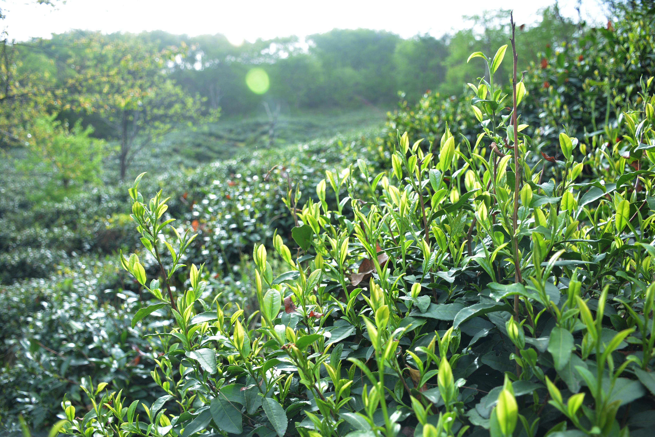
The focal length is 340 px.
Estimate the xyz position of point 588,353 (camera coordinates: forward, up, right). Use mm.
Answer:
(651, -257, 496)

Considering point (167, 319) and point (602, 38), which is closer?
point (167, 319)

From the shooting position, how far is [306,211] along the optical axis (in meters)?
1.28

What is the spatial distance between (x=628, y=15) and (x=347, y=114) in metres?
40.3

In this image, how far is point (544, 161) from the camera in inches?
51.6

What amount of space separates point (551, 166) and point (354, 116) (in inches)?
1432

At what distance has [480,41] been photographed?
3075 centimetres

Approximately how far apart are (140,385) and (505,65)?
28833 millimetres

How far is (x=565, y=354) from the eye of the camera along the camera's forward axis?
0.60 meters

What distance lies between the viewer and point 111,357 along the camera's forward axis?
2643mm

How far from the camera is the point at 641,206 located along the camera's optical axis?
1.02 meters

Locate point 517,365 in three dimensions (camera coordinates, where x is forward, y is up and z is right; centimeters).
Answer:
(79, -34, 44)

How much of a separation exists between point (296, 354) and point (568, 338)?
1.72 ft

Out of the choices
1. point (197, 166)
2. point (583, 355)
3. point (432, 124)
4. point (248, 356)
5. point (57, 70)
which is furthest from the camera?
point (57, 70)

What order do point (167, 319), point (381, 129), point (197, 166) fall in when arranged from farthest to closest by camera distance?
1. point (197, 166)
2. point (381, 129)
3. point (167, 319)

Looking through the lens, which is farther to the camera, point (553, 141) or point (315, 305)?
point (553, 141)

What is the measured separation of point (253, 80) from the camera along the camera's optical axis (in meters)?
48.1

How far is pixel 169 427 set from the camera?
3.14 feet

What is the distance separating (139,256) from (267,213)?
7.34 ft

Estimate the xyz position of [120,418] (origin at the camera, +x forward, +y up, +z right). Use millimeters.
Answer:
(1076, -629, -649)

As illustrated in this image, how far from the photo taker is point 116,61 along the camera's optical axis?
16.3m

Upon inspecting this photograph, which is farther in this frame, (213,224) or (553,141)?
(213,224)

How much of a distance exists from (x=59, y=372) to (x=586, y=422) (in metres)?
3.73
